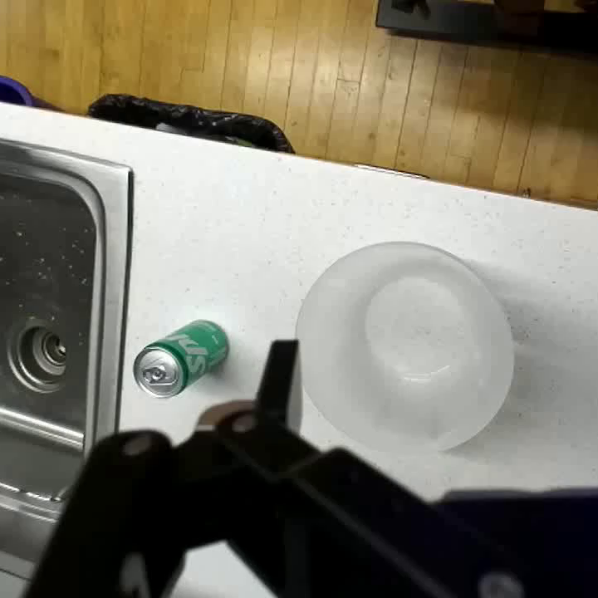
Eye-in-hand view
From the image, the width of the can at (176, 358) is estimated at 5.4 centimeters.
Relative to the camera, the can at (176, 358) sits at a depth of 60.0 centimeters.
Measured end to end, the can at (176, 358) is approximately 10.9 centimeters.
